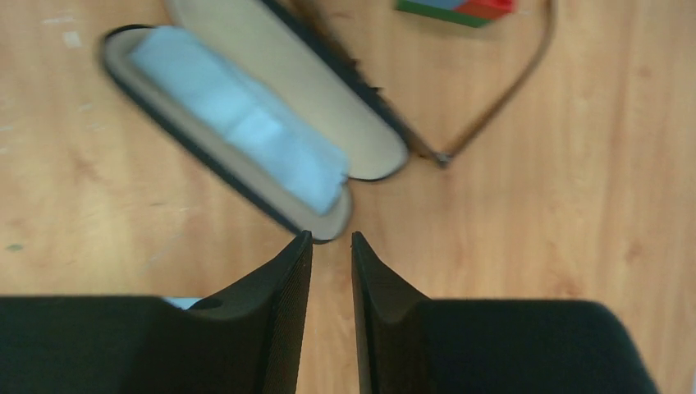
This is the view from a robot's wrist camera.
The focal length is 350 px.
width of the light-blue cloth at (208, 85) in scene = 0.04m
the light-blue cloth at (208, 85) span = 0.14m
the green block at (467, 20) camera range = 0.23m
